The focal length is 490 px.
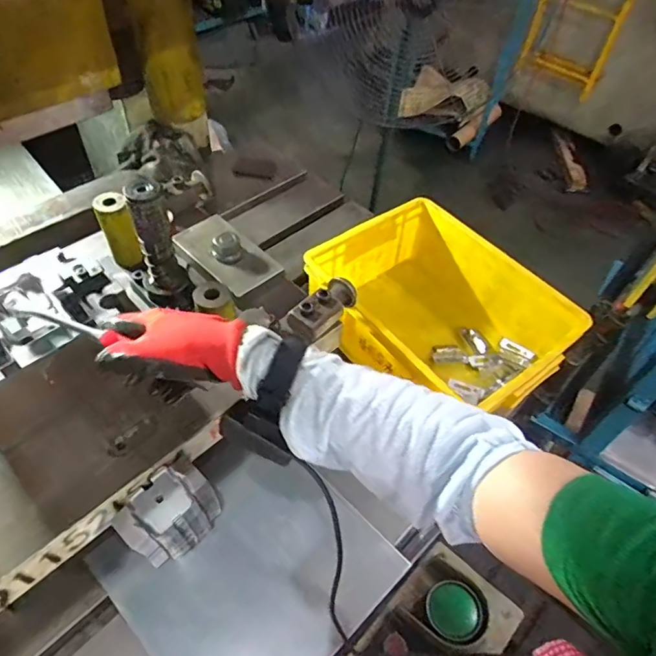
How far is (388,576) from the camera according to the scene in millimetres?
577

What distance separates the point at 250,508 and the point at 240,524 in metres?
0.023

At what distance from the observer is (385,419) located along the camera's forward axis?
1.217 feet

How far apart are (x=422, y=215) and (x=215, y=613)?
0.655m

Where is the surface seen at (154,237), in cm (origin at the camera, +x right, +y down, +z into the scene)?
(-19.3, -10.1, 54.5)

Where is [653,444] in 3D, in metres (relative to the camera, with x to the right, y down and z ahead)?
(0.683, 0.245, 1.025)

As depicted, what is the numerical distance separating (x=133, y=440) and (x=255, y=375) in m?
0.221

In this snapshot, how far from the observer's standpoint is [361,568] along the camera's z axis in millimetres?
581

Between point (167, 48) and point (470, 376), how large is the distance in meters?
0.604

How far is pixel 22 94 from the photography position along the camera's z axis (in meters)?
0.292

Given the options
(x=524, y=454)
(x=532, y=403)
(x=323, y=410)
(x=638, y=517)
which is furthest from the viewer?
(x=532, y=403)

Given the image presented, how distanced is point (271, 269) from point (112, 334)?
27.4 cm

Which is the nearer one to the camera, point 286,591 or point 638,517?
point 638,517

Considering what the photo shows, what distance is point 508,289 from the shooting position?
779 mm

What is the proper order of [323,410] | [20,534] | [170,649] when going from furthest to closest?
[170,649] → [20,534] → [323,410]

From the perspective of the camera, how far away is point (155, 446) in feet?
1.710

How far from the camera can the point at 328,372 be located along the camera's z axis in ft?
1.276

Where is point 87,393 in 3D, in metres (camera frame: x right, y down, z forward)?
(-0.277, 0.075, 0.562)

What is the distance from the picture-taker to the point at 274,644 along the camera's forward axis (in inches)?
20.81

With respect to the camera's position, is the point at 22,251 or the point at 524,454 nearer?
the point at 524,454

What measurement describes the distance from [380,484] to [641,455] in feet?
2.859

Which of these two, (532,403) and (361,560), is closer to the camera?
(361,560)

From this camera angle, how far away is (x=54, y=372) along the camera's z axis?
56.1cm
